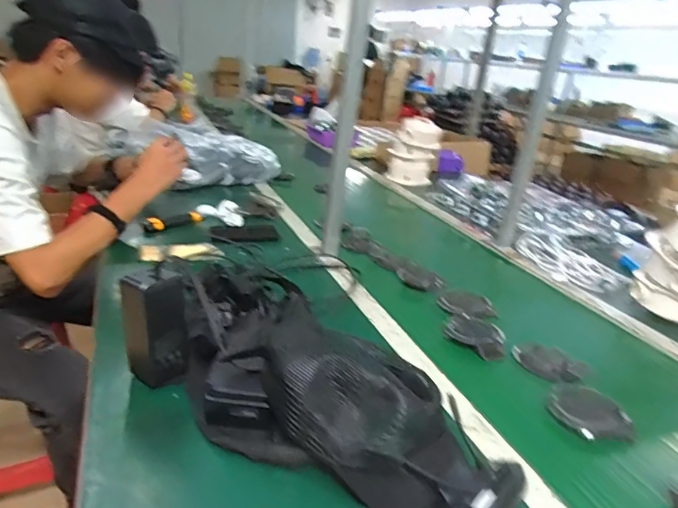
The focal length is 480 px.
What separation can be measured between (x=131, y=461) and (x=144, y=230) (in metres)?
0.633

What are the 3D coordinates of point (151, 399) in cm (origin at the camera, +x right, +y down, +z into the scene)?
(-21.6, 16.8, 54.9)

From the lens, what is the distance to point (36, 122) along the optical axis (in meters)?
1.088

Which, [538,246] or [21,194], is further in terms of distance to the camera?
[538,246]

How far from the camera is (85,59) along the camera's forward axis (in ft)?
3.217

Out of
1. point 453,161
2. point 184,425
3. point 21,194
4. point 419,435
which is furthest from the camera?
point 453,161

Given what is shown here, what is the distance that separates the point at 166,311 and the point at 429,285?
0.508m

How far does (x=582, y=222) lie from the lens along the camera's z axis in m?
1.244

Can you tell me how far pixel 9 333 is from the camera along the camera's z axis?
3.236 feet

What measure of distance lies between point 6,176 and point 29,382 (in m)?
0.394

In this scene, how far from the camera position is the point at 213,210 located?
1.132 meters

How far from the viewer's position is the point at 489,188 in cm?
131.0

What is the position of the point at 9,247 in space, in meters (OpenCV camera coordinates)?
(-0.591, -0.012, 0.854)

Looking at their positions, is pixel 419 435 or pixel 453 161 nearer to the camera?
pixel 419 435

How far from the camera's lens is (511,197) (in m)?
1.080

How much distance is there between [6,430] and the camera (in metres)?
1.517

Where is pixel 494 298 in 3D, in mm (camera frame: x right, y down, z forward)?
(352, 100, 1078)

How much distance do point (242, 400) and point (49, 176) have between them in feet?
3.272

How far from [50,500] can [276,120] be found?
84.73 inches

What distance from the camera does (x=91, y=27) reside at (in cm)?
92.4

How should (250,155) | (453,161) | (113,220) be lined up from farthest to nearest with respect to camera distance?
(453,161)
(250,155)
(113,220)

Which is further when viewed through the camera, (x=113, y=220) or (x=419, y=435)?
(x=113, y=220)

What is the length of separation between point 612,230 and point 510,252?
0.307 m
